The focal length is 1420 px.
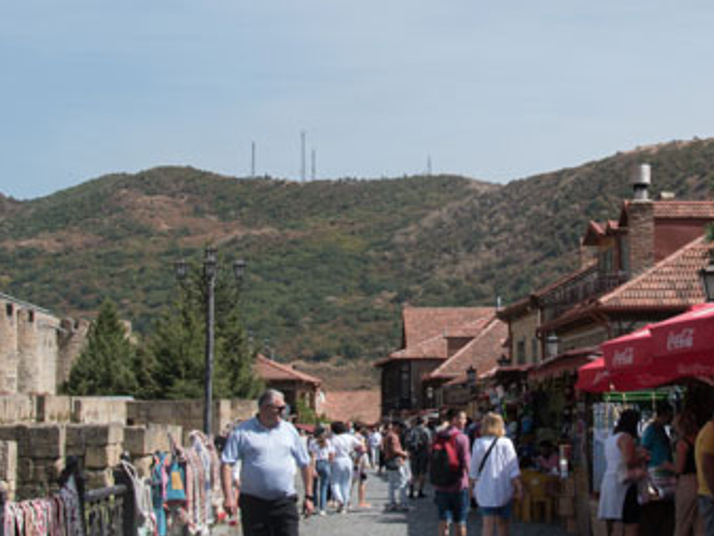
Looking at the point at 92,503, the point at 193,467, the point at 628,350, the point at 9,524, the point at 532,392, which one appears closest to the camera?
the point at 9,524

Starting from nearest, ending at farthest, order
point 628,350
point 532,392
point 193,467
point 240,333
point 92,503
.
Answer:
1. point 92,503
2. point 628,350
3. point 193,467
4. point 532,392
5. point 240,333

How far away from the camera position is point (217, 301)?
63.4 meters

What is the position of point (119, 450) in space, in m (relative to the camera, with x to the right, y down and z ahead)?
(-2.44, 1.88, 14.51)

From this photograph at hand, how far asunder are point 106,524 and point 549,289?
38172 mm

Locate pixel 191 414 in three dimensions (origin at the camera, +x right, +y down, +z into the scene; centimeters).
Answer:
(-407, 360, 3476)

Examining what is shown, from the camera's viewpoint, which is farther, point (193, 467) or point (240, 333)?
point (240, 333)

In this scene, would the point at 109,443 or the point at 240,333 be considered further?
the point at 240,333

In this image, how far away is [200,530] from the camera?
18570 millimetres

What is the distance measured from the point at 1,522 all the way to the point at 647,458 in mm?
8337

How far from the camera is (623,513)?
13.9 meters

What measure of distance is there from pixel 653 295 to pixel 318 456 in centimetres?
1193

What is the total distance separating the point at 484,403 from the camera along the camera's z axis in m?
45.2

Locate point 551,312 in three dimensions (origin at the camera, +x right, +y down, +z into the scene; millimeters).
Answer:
(6726, 1542, 49018)

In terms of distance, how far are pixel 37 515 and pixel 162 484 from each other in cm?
667

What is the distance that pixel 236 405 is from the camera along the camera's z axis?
136ft

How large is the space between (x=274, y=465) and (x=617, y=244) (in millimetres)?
31970

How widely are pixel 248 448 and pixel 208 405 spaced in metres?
20.6

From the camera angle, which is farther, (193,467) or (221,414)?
(221,414)

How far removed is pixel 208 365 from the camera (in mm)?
31546

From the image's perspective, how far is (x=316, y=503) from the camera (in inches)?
1087

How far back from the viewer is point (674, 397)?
79.4ft

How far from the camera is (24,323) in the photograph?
53754 millimetres
